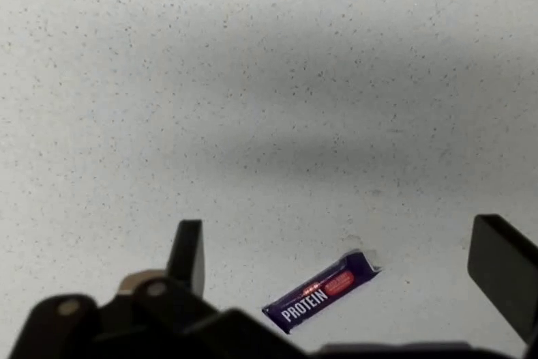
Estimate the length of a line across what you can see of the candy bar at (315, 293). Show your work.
Actual size ≈ 13.4 cm
Opposite edges: (273, 321), (367, 260)
Apparent size = √((367 - 273)² + (321 - 260)²) = 112 px
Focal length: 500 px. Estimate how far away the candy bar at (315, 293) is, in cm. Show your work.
Distance from the camera = focal length · actual size / apparent size = 500 · 13.4 / 112 = 59.8 cm
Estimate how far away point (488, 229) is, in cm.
14.8
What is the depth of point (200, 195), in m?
0.52
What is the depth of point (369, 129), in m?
0.50
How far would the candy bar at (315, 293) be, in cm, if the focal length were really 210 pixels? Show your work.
Distance from the camera = focal length · actual size / apparent size = 210 · 13.4 / 112 = 25.1 cm
